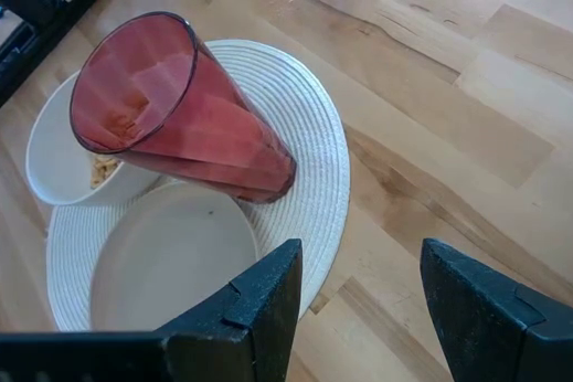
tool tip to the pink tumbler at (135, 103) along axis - 154 millimeters
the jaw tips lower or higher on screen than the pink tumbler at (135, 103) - lower
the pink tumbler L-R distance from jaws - left by 147 millimeters
